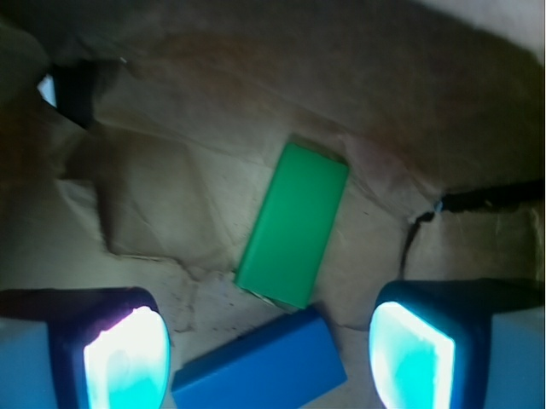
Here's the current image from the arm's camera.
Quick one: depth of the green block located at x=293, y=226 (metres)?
The green block located at x=293, y=226 sits about 0.116 metres away.
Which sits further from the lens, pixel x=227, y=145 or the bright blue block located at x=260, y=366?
Pixel x=227, y=145 lies farther out.
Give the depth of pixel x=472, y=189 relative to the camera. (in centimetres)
Pixel x=472, y=189 sits about 9.8 centimetres away.
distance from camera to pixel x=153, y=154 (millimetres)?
Estimated at 127 millimetres.
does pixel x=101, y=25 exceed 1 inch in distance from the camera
yes
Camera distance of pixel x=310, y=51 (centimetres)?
It's about 8.8 centimetres away.
